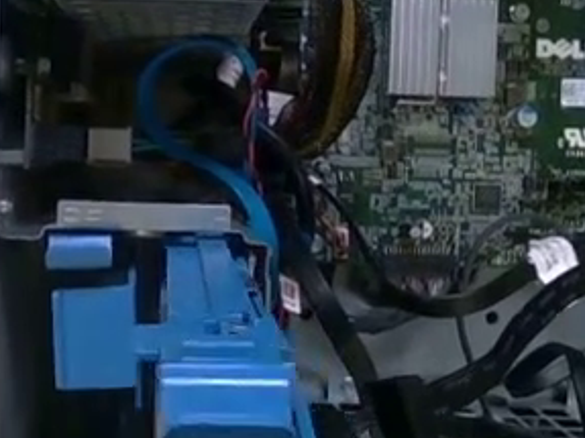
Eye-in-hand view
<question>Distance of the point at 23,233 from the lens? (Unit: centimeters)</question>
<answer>20.1 cm.</answer>
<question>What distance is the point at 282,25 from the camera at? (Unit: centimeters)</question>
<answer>32.8 cm.</answer>
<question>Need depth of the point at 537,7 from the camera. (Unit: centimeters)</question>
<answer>34.8 cm.</answer>
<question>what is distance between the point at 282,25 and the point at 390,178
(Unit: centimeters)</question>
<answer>7.8 cm.</answer>
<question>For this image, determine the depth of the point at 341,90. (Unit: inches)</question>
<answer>10.5 in.</answer>
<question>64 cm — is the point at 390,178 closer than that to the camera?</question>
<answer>Yes.</answer>
